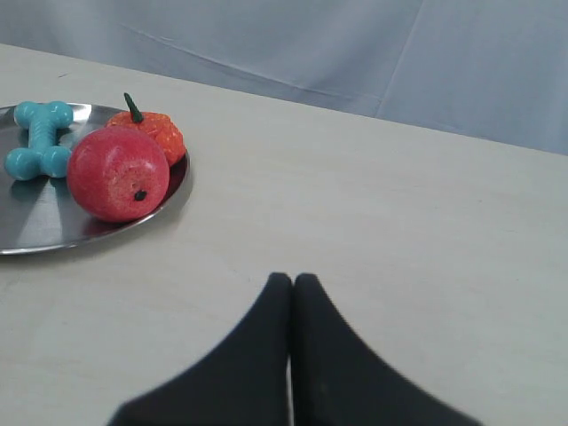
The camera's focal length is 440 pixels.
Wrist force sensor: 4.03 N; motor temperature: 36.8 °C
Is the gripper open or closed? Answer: The gripper looks closed.
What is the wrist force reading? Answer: 4.03 N
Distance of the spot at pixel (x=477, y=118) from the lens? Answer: About 981 millimetres
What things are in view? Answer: A round metal plate holding a turquoise bone-shaped toy, a round red fruit and an orange pepper-like item sits on a pale table, with a dark gripper in front.
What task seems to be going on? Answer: Possibly picking or placing objects on a tabletop
